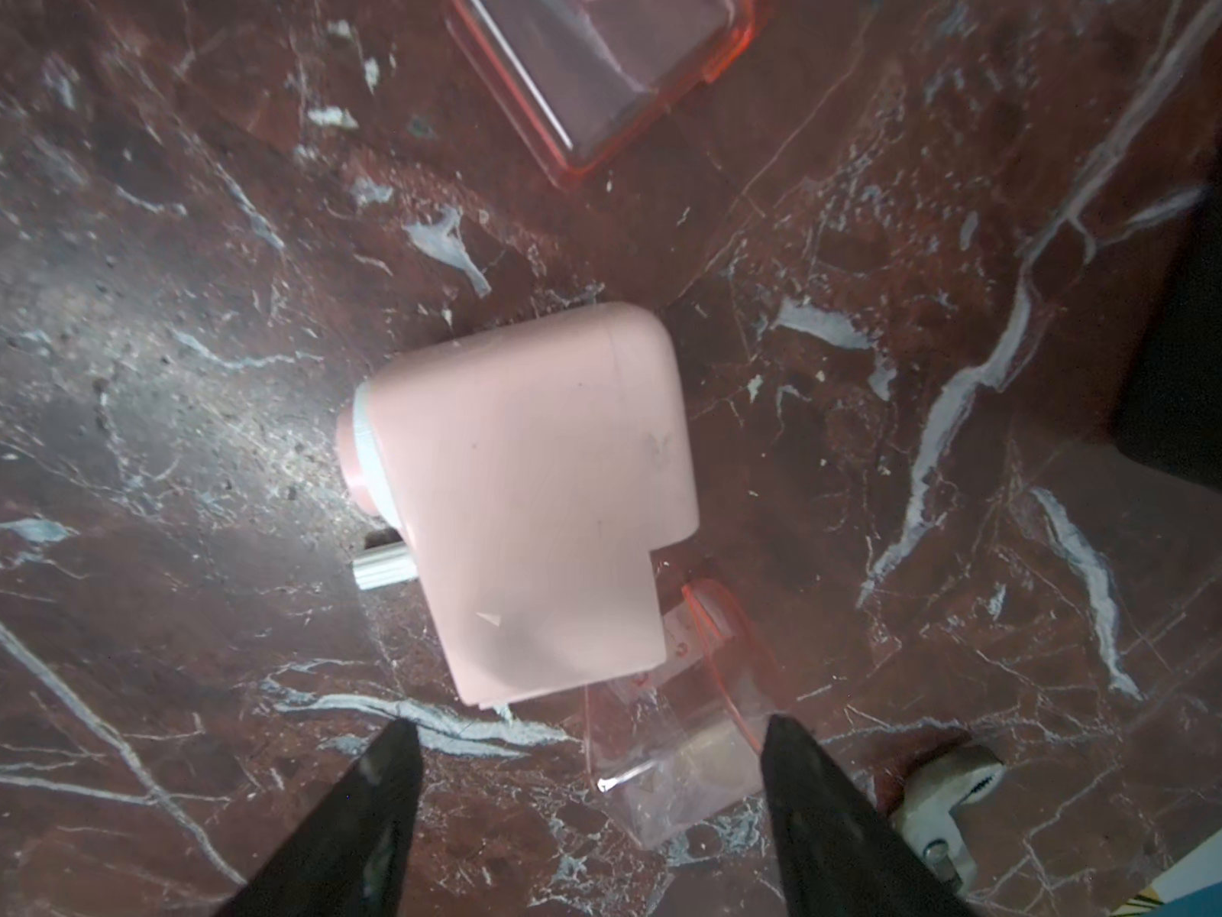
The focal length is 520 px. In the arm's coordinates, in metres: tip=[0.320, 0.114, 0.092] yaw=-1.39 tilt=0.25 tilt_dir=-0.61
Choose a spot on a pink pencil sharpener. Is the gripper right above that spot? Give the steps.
Pink pencil sharpener: pixel (528, 499)
Going straight down, the gripper lands at: (574, 654)
Offset right in the picture ≈ -0.010 m
Offset up in the picture ≈ 0.036 m
Picture right, in the arm's axes = (cos(yaw), sin(yaw)) = (cos(-1.39), sin(-1.39)) = (0.180, -0.984)
Picture up, in the arm's axes = (-sin(yaw), cos(yaw)) = (0.984, 0.180)
Move = offset right · picture right + offset up · picture up = -0.010 · (0.180, -0.984) + 0.036 · (0.984, 0.180) = (0.034, 0.016) m
New position = tip + move = (0.320, 0.114) + (0.034, 0.016) = (0.354, 0.130) m
Length of the move = √(0.034² + 0.016²) = 0.038 m
Lined up (within 0.02 m)? 0.038 ≥ 0.02, so no
